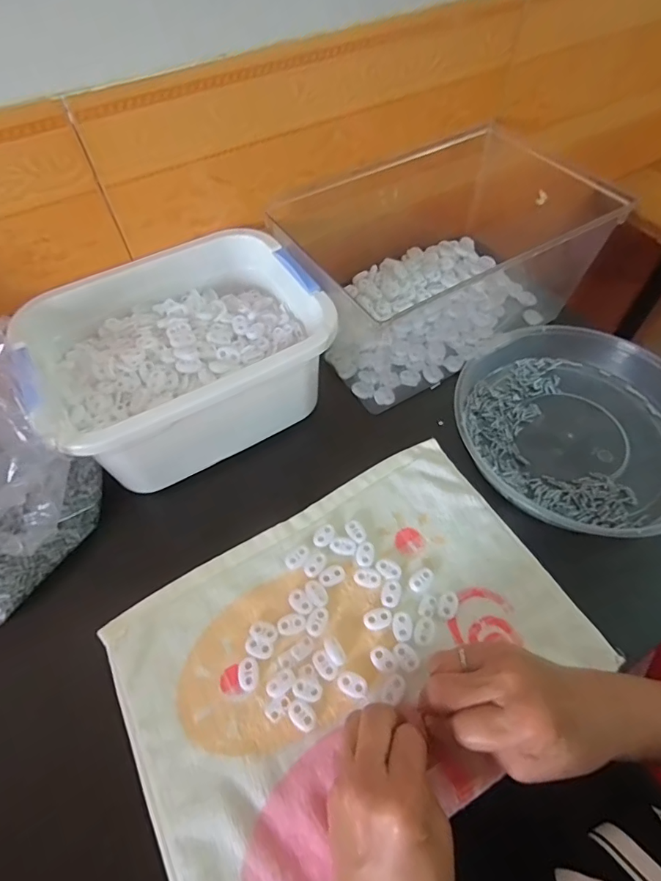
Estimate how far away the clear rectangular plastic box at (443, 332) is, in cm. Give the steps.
Edge pixels: (337, 333), (632, 201)
True span ≈ 35.8 cm
Apparent span = √((632 - 337)² + (333 - 201)²) = 323 px
Focal length ≈ 460 px
Depth = focal length · true span / apparent span = 460 · 35.8 / 323 = 51.0 cm
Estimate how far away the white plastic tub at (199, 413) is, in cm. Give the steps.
Edge pixels: (37, 422), (337, 311)
True span ≈ 30.5 cm
Apparent span = √((337 - 37)² + (422 - 311)²) = 320 px
Depth = focal length · true span / apparent span = 460 · 30.5 / 320 = 43.8 cm
